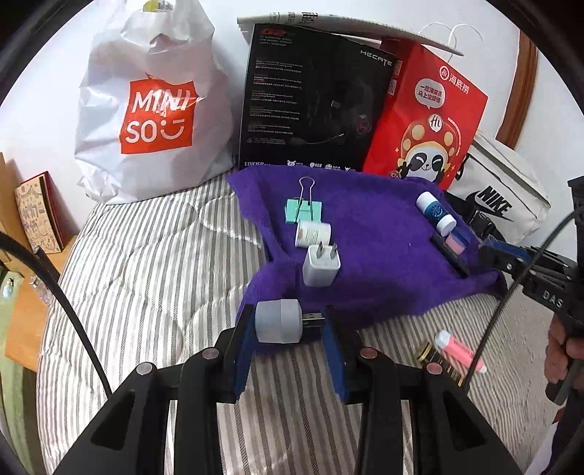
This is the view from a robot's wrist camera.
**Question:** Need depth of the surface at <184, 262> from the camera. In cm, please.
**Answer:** In camera coordinates, the surface at <184, 262> has a depth of 20.4 cm.

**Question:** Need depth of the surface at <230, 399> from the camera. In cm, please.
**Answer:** In camera coordinates, the surface at <230, 399> has a depth of 6.2 cm.

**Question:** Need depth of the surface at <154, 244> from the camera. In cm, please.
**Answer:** In camera coordinates, the surface at <154, 244> has a depth of 21.2 cm.

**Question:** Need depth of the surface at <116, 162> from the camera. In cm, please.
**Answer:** In camera coordinates, the surface at <116, 162> has a depth of 18.9 cm.

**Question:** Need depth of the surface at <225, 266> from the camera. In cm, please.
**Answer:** In camera coordinates, the surface at <225, 266> has a depth of 20.9 cm.

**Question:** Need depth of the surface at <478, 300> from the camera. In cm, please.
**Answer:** In camera coordinates, the surface at <478, 300> has a depth of 22.5 cm.

